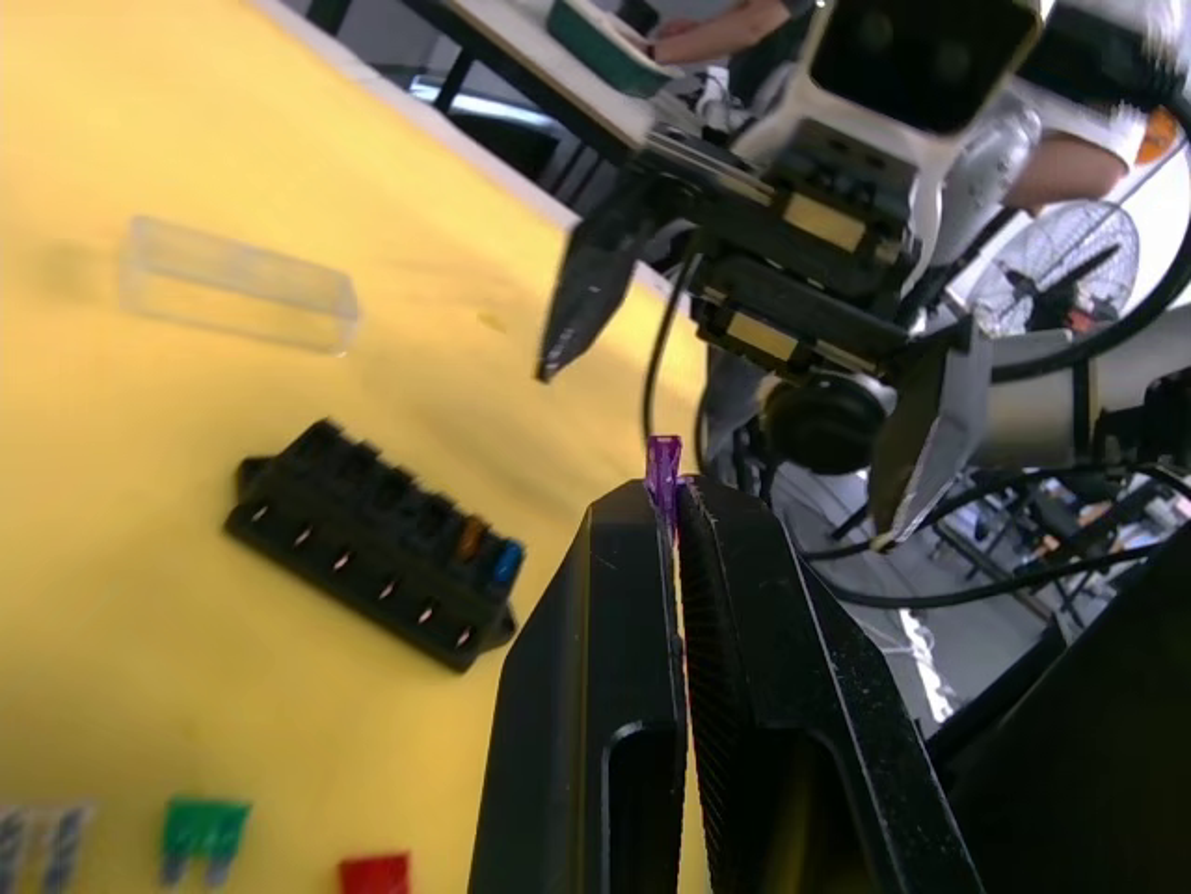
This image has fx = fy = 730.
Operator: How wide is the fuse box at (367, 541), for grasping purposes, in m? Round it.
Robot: About 0.05 metres.
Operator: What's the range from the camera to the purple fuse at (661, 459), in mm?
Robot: About 101 millimetres.
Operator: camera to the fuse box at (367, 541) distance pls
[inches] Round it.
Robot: About 9 inches.
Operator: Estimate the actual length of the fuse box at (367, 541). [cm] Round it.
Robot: About 11 centimetres.
